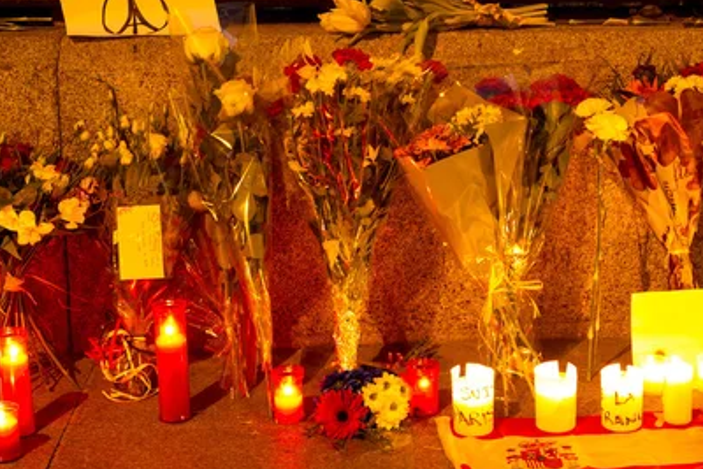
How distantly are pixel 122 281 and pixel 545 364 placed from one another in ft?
4.06

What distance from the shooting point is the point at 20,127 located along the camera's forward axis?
4.28 m

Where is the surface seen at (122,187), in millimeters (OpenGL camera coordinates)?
(-652, 135, -3923)

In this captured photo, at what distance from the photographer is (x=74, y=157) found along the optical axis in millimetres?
4223

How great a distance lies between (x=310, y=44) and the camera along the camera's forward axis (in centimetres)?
410

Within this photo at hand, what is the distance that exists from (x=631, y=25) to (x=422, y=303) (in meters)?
1.13

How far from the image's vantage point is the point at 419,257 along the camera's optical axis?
173 inches

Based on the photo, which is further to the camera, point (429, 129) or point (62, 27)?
point (62, 27)

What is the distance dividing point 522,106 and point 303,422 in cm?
108

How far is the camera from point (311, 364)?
4.35 m

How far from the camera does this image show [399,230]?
437 centimetres

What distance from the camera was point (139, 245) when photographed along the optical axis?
155 inches

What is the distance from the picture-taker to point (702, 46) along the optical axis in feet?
14.4

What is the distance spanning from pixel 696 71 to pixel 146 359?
1801 mm

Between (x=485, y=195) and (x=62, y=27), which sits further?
(x=62, y=27)

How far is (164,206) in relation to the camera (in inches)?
155

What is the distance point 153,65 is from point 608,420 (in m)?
1.74

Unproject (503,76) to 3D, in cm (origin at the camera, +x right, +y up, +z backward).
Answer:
(44, 46, -405)

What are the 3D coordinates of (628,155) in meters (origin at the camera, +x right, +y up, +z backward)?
(0.80, 0.23, -4.02)

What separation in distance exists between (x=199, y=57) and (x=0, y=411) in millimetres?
1107
